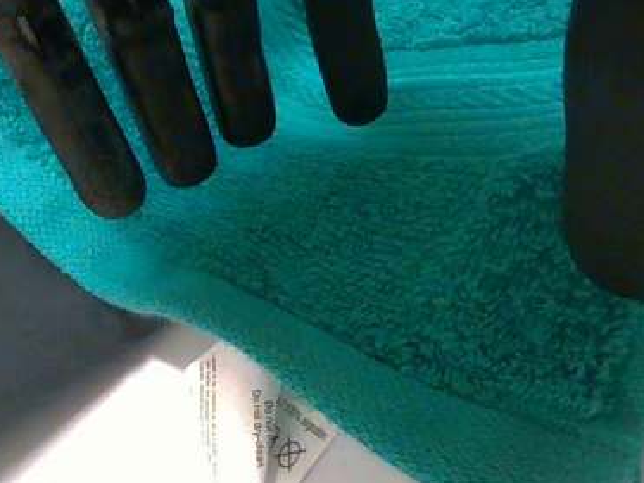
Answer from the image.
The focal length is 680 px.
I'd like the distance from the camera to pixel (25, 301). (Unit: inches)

6.8

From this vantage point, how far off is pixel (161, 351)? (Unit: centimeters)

17.6

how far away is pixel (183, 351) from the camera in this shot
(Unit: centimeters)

17.3

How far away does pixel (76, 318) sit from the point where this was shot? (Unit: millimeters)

173

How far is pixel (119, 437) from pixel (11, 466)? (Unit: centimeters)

3.3

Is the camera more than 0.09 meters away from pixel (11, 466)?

Yes.

